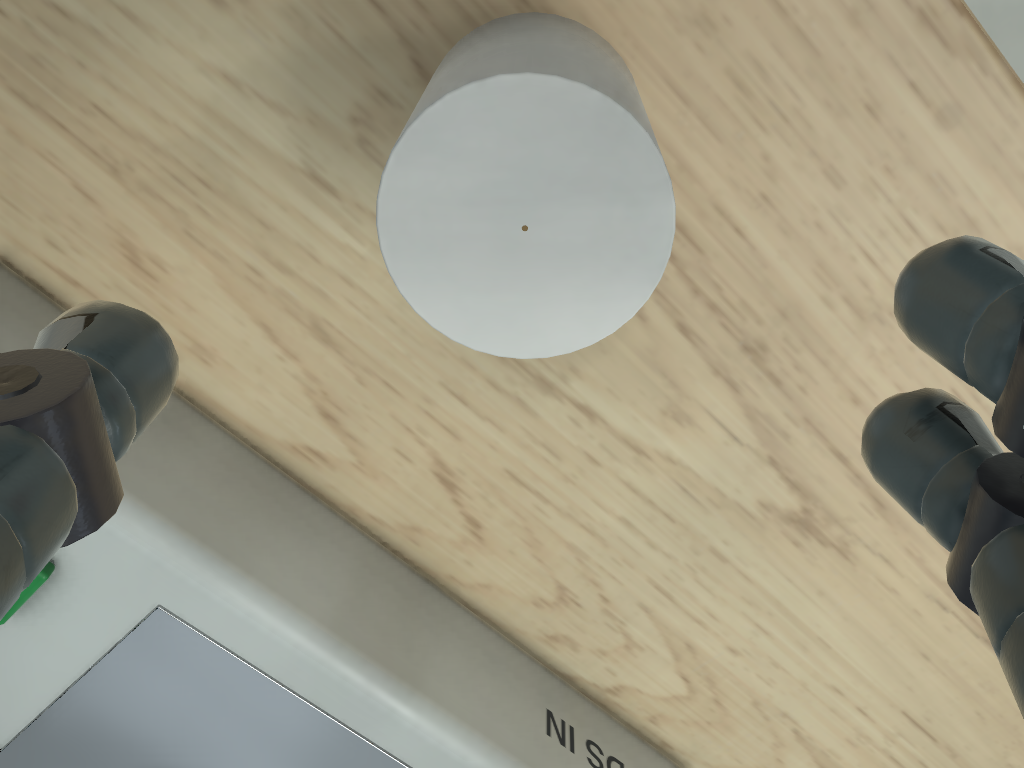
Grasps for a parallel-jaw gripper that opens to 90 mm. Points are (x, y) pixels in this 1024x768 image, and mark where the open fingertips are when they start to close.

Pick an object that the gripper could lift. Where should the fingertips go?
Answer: [[351, 164], [710, 188]]

